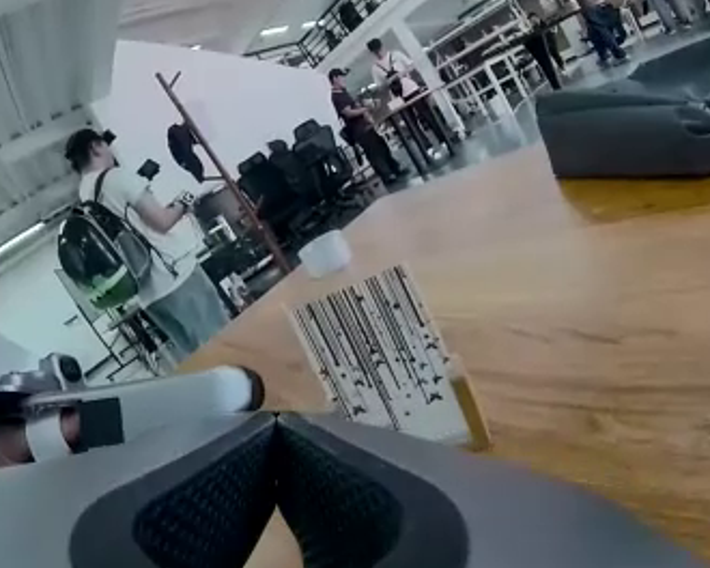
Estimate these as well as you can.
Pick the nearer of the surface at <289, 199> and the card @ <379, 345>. The card @ <379, 345>
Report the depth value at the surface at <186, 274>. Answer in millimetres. 1265 millimetres
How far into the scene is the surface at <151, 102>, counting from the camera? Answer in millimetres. 2481 millimetres
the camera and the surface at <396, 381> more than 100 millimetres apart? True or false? True
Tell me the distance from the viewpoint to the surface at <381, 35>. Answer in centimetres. 510.9 centimetres
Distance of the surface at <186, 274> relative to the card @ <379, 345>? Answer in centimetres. 128.0 centimetres
